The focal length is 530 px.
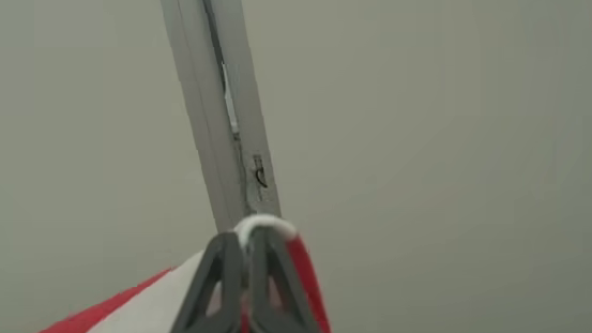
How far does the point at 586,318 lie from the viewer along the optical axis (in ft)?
1.583

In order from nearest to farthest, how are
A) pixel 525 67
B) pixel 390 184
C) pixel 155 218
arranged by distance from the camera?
pixel 525 67 < pixel 390 184 < pixel 155 218

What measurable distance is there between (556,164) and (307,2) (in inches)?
9.73

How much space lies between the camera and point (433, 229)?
501 mm

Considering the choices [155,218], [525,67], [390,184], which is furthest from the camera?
[155,218]

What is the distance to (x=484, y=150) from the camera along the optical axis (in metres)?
0.466

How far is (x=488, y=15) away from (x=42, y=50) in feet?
1.448

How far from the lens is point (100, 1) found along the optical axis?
519 millimetres

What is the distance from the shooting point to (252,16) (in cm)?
49.1

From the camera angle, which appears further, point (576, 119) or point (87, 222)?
point (87, 222)

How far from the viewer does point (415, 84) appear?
46.7 cm

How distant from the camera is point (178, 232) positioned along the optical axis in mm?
575

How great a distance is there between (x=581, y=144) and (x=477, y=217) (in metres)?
0.100

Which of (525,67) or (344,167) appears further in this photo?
(344,167)

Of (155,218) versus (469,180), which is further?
(155,218)

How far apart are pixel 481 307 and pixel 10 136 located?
55.2 cm

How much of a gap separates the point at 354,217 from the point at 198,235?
17.2cm

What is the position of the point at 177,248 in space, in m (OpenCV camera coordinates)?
(-0.136, 0.093, 0.581)

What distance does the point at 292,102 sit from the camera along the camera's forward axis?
0.504 meters

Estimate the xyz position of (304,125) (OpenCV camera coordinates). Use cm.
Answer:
(0.6, -3.8, 50.7)

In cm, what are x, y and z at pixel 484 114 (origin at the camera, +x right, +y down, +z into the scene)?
(15.3, -4.3, 45.8)

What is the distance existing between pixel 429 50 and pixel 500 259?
7.74 inches

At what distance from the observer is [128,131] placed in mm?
553
